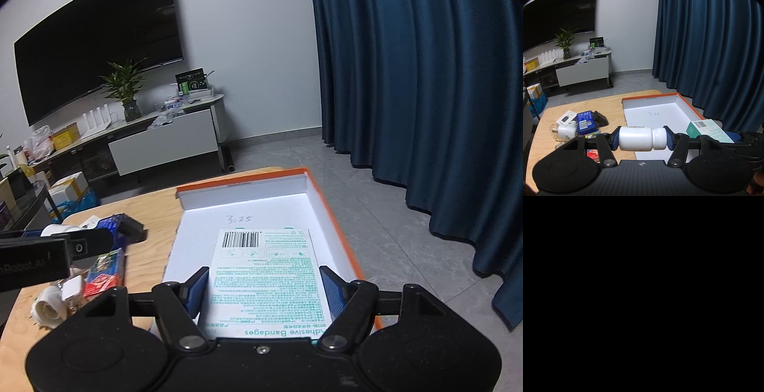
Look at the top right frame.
Depth estimate for the white bottle located at x=637, y=141, please. Round it. 12 centimetres
Can you tell how far pixel x=619, y=18 is from the camera? Round it. 112 centimetres
As seen in the photo, which lies farther from the camera: pixel x=677, y=111 or pixel x=663, y=73? pixel x=663, y=73
